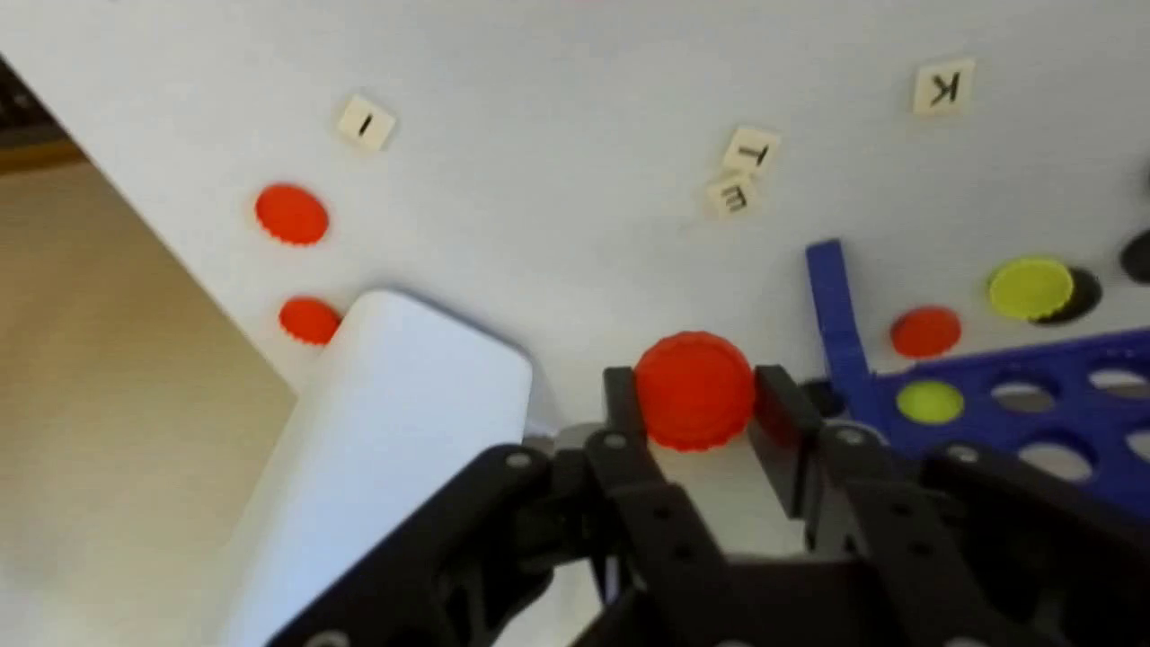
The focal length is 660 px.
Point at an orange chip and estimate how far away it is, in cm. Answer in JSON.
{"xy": [694, 394], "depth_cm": 16.0}
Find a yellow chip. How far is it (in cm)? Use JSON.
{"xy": [930, 402], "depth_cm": 28.1}
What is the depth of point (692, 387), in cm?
16.0
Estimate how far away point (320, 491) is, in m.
0.268
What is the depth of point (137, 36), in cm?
25.8
